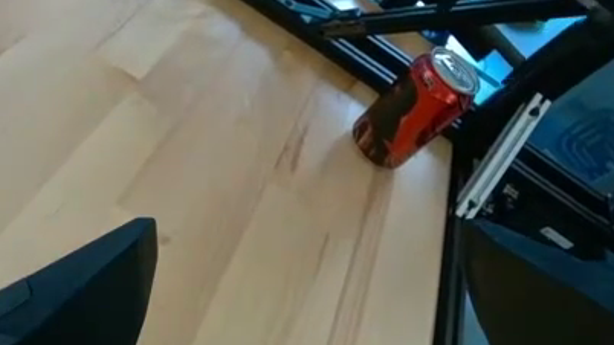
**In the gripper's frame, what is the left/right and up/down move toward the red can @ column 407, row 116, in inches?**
It's 4.9 inches right and 2.8 inches down.

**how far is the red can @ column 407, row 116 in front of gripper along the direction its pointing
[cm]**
Approximately 35.1 centimeters.

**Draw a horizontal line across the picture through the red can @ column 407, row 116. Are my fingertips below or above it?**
The fingertips appear below the red can @ column 407, row 116 in the picture.

